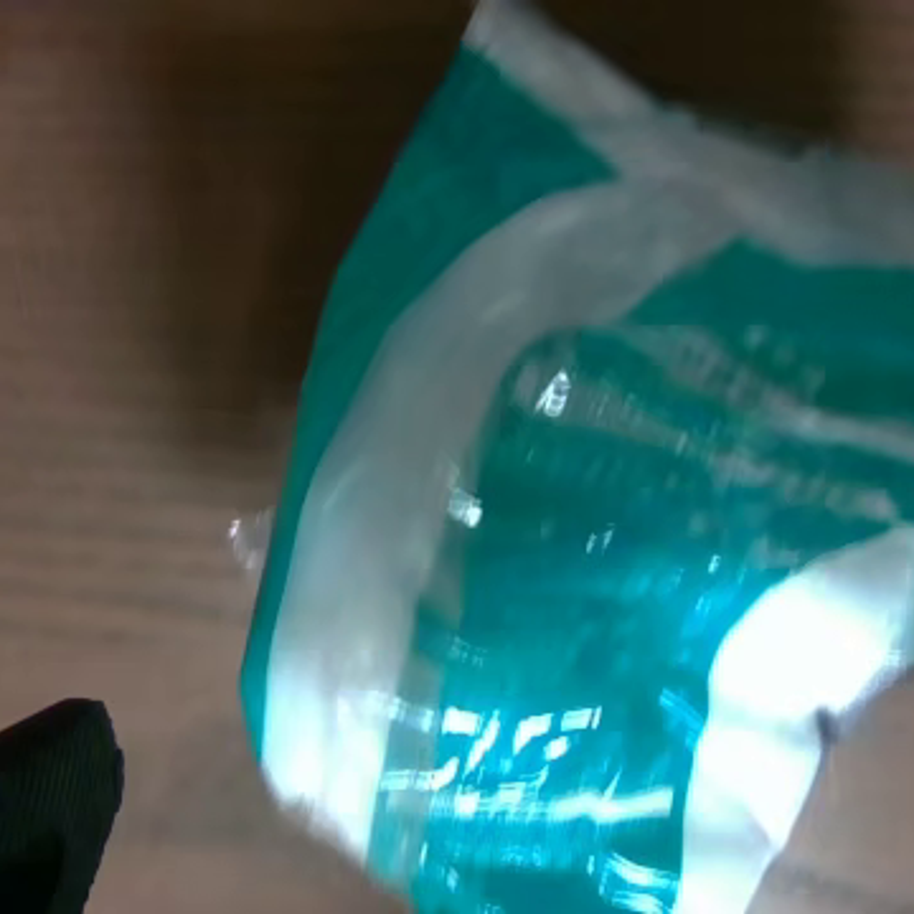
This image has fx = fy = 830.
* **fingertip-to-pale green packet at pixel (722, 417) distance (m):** 0.046
